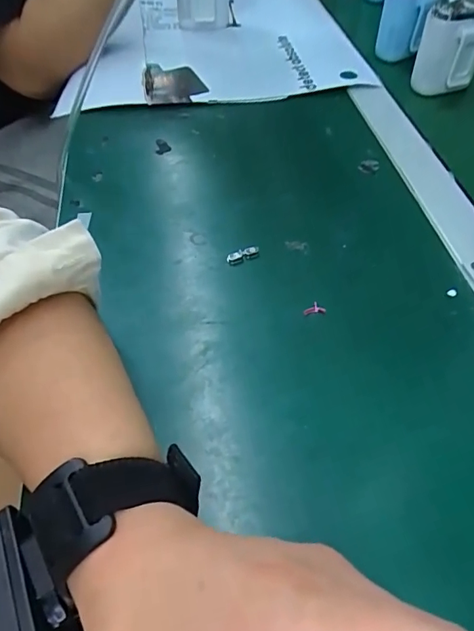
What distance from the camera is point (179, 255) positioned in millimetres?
362

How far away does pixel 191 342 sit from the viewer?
12.10 inches

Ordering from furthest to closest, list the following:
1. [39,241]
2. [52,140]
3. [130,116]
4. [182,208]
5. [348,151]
1. [52,140]
2. [130,116]
3. [348,151]
4. [182,208]
5. [39,241]

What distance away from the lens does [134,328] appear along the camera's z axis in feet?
1.043

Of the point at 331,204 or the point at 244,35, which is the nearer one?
the point at 331,204

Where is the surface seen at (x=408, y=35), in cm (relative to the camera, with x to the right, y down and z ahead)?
(19.8, -32.4, 55.1)

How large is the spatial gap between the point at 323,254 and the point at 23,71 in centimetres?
44.0

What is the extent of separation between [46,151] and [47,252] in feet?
1.543

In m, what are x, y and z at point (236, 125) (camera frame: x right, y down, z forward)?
(0.000, -0.189, 0.475)

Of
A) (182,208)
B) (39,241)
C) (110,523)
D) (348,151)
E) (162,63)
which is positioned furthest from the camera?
(162,63)

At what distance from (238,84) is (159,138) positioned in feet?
0.919

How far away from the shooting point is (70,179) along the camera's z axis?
0.439 m

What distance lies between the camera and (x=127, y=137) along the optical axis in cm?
45.7

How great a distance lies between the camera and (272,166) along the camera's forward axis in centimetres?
42.3

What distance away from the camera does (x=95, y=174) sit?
16.67 inches

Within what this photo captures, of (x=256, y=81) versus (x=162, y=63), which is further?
(x=256, y=81)

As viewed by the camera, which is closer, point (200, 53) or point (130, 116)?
point (130, 116)

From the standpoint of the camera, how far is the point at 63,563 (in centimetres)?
16.4

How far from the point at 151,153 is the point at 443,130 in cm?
35.4

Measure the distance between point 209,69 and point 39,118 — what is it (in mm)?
233

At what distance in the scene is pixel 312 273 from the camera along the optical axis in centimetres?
34.5

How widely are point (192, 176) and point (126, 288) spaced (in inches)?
5.25

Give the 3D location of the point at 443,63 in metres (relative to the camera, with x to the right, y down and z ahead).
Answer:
(0.208, -0.254, 0.482)
